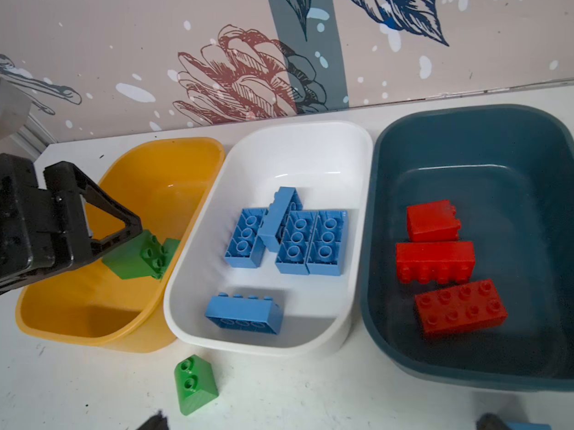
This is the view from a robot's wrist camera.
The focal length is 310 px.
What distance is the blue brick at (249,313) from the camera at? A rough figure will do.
around 11 inches
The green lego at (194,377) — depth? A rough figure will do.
around 10 inches
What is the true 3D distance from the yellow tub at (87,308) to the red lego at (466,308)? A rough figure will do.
around 16 inches
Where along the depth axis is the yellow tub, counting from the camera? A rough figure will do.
around 14 inches
